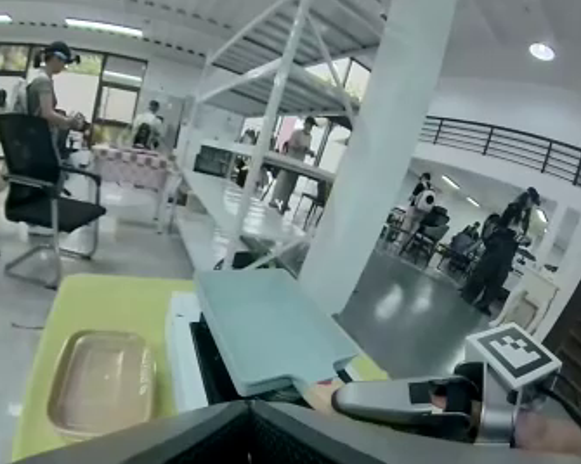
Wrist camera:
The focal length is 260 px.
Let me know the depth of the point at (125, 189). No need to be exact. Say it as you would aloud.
Three hundred fifty-six centimetres.
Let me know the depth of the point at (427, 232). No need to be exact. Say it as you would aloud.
Four hundred nineteen centimetres.
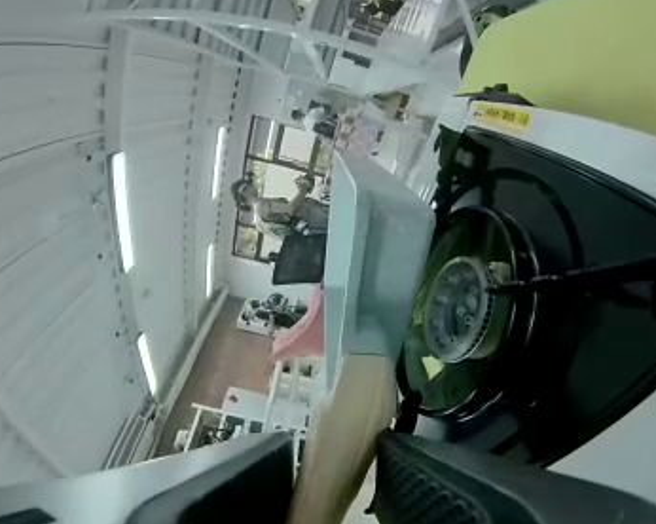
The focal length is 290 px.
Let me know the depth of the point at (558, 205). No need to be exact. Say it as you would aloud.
Eleven centimetres.
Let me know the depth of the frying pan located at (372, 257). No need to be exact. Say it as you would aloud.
Eleven centimetres.
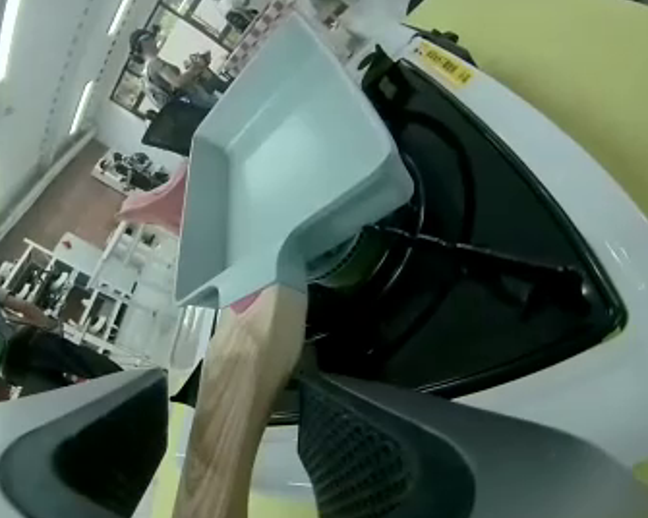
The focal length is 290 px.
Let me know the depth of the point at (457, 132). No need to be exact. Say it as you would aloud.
Fourteen centimetres.
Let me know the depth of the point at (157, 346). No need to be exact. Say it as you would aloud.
Two hundred thirty centimetres.
